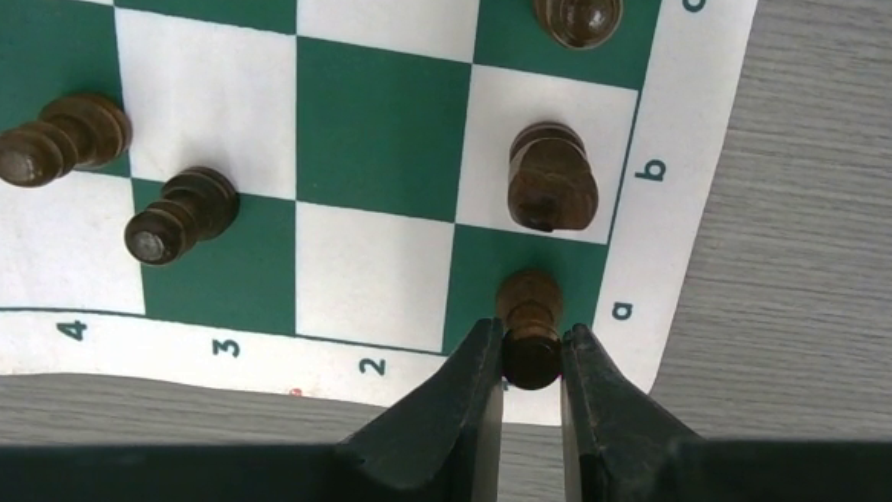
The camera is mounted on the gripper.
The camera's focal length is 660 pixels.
[request] What's the actual width across the small dark brown pawn seen at 192,211? Give it in centimeters. Format: JSON
[reply] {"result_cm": 1.1}
[request] Find the depth of the green-and-white checked board seen at 296,20. Give it in centimeters. Format: JSON
[reply] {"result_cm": 13.7}
[request] Give the 3D distance separating the small dark brown pawn seen at 192,211 and the green-and-white checked board seen at 296,20. Give it in centimeters. Format: JSON
[reply] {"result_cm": 4.5}
[request] How far off is the small dark brown pawn seen at 192,211 from whoever took this picture? Give it in centimeters. Format: JSON
[reply] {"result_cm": 13.7}
